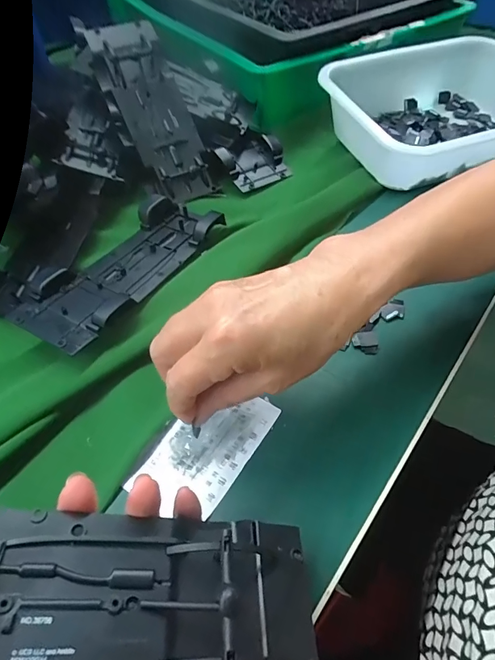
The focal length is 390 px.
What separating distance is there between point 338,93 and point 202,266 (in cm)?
23.9

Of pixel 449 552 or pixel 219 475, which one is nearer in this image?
pixel 219 475

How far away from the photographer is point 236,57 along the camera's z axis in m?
0.46

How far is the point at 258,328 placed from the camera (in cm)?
19.0

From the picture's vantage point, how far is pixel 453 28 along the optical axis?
0.55m

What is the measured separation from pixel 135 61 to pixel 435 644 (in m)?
0.58

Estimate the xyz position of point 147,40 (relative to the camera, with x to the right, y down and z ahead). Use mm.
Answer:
(-106, -308, 421)

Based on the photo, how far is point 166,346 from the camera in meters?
0.22

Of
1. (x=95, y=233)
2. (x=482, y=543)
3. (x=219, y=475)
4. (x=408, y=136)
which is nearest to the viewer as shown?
(x=219, y=475)

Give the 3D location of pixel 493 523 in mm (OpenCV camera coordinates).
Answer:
(186, 146, 298)

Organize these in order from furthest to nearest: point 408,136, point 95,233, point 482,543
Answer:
point 408,136
point 95,233
point 482,543

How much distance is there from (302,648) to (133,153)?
42.5 cm

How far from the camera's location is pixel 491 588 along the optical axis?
262 millimetres

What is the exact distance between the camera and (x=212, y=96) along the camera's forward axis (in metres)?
0.45

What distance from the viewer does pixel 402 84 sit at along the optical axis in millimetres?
520

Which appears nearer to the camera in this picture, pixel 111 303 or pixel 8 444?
pixel 8 444

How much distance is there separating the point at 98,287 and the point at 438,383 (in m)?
0.27

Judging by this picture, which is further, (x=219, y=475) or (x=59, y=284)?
(x=59, y=284)

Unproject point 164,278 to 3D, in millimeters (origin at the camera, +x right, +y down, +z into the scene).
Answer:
(-71, -44, 335)

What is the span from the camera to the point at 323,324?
0.667 feet

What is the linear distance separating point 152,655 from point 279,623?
0.184 feet

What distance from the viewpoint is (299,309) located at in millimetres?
198

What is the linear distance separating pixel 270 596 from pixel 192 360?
11.4 cm
